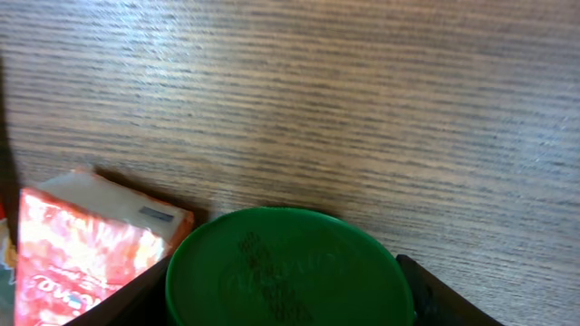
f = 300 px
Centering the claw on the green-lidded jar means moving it 0.2 centimeters left and 1.6 centimeters up.
